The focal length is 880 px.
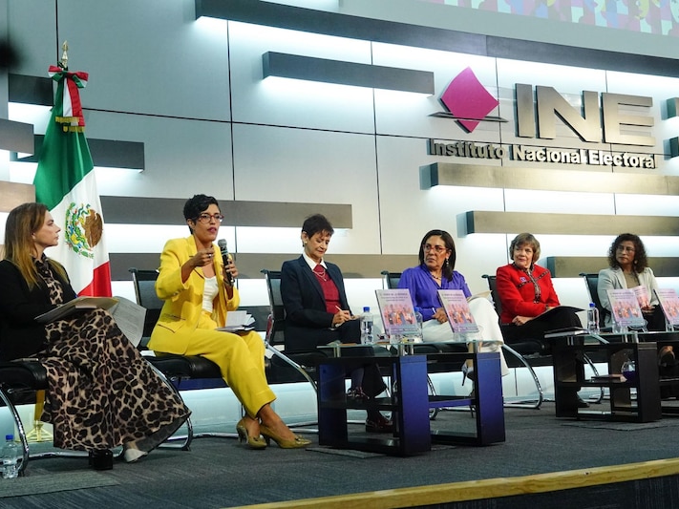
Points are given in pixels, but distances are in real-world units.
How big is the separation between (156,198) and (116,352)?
2.12 metres

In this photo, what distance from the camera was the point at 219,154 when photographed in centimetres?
586

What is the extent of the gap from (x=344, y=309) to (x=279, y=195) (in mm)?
1341

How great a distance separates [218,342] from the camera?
4.07 metres

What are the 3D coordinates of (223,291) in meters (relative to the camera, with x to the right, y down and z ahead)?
(-0.58, 0.19, 4.43)

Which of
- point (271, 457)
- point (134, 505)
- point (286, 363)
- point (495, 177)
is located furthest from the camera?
point (495, 177)

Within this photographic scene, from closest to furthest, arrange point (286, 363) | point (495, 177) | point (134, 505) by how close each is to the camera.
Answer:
1. point (134, 505)
2. point (286, 363)
3. point (495, 177)

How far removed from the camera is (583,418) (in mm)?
4875

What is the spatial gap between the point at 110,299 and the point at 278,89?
2898mm

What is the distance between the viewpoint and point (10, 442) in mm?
3522

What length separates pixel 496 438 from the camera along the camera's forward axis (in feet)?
12.5

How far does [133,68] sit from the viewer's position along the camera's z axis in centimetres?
564

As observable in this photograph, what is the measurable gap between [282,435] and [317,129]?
289cm

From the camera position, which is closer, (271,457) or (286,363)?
(271,457)

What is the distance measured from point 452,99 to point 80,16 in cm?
284

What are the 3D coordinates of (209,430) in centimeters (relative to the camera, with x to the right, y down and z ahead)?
(-77, 104, 521)

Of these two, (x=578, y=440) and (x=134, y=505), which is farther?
(x=578, y=440)

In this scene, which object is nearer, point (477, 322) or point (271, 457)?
point (271, 457)

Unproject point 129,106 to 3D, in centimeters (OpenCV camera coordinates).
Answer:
(-133, -94, 560)

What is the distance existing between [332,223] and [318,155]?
1.69 feet

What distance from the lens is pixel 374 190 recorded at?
6.42 metres

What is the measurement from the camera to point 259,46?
612 cm

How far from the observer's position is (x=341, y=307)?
504 centimetres
